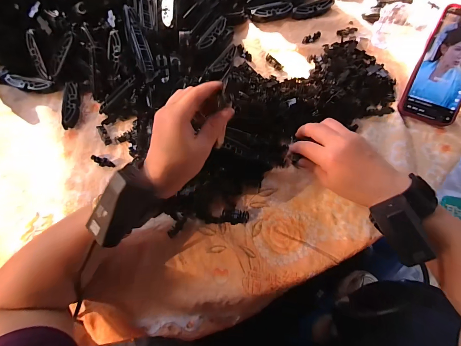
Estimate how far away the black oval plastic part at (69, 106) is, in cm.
38.2
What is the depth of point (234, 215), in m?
0.330
